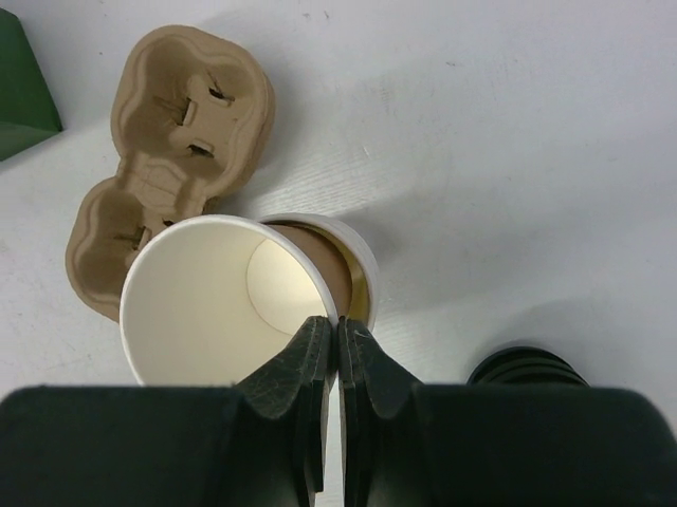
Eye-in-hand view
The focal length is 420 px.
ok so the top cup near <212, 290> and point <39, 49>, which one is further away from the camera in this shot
Farther: point <39, 49>

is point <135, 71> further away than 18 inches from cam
No.

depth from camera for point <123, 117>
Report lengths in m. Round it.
It's 0.29 metres away.

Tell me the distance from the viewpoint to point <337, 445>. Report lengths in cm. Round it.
Roughly 36 centimetres.

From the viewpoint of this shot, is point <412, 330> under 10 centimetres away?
No.

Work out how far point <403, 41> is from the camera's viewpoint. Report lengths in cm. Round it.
The depth is 32 centimetres.

